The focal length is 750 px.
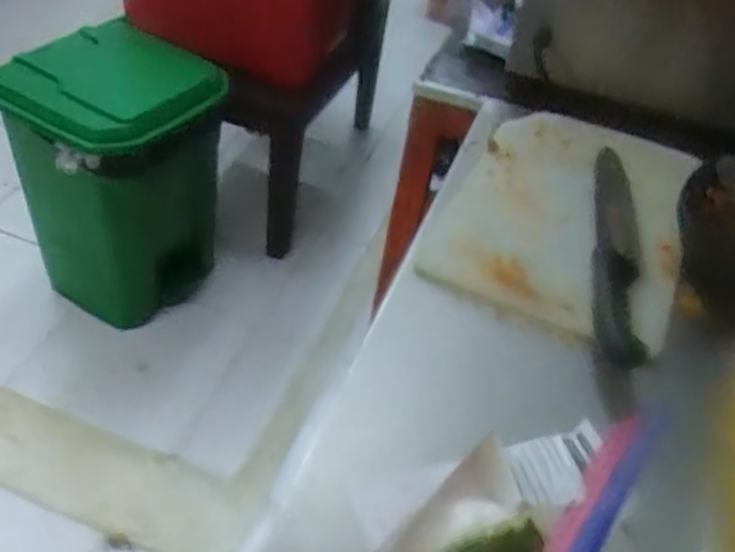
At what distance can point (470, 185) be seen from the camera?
0.818 metres

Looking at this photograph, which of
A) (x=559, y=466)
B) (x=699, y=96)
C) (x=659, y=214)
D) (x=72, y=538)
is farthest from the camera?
(x=72, y=538)

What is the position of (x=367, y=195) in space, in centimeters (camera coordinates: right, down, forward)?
(0.0, -24.5, 229.9)

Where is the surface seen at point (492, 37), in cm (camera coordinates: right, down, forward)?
(18.8, -35.8, 113.4)

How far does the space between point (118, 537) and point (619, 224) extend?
1.144m

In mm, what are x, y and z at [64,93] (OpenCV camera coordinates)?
(-651, -392, 1589)

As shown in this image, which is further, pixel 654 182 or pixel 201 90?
pixel 201 90

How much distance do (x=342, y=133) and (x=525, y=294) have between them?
1.670m

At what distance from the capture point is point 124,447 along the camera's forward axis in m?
1.558

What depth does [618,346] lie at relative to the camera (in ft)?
2.152

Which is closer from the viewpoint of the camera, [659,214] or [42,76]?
[659,214]

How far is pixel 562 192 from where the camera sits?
0.819m

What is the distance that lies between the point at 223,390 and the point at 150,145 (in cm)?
57.4

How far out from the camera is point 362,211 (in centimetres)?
226.4

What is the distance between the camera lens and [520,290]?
0.712m

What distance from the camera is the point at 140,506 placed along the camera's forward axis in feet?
4.855

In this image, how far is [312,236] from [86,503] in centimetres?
99.1

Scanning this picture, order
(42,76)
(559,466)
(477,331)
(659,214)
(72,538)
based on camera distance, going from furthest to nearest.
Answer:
(42,76) → (72,538) → (659,214) → (477,331) → (559,466)

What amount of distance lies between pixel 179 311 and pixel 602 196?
134.0 cm

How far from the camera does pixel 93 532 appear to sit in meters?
1.439

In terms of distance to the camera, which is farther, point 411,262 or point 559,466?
point 411,262

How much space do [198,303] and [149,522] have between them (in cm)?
60.9

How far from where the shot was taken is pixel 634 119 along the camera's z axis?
3.373 ft
